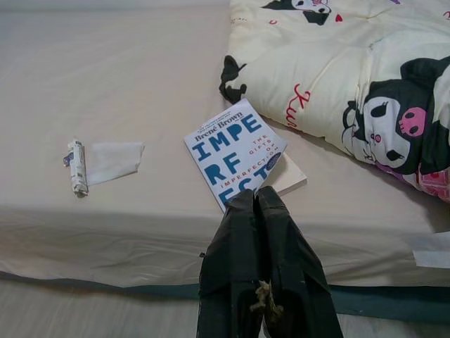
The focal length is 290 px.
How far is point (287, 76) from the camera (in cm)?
49.4
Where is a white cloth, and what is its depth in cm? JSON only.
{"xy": [110, 161], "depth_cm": 51.5}
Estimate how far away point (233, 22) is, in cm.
78.6
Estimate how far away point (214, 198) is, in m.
0.45
